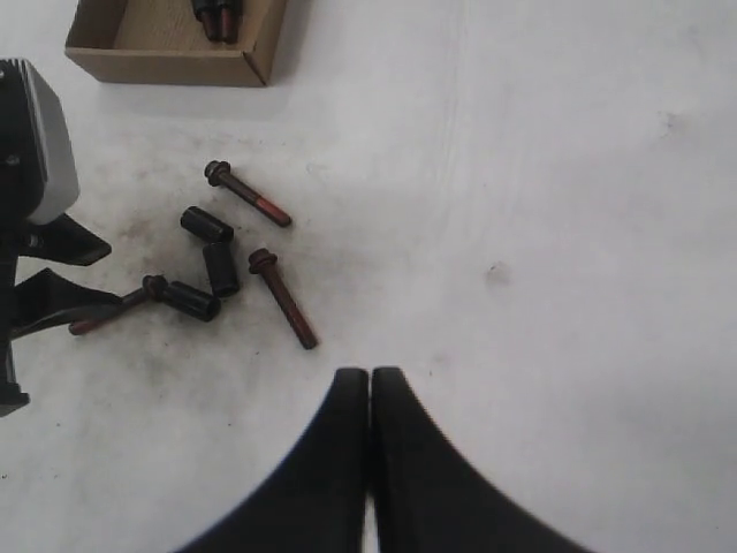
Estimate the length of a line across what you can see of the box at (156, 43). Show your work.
Physical size ≈ 16.6 cm
Opposite edges: (66, 43), (276, 43)
Size in the image = 276 − 66 = 210 px
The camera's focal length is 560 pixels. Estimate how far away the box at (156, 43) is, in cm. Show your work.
Distance = focal length × physical size ÷ size in the image = 560 × 16.6 ÷ 210 = 44.3 cm
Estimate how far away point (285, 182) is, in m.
0.408
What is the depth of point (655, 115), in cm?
36.9
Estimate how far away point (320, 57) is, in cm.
43.7
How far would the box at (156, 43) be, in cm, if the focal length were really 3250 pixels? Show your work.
Distance = focal length × physical size ÷ size in the image = 3250 × 16.6 ÷ 210 = 256.9 cm
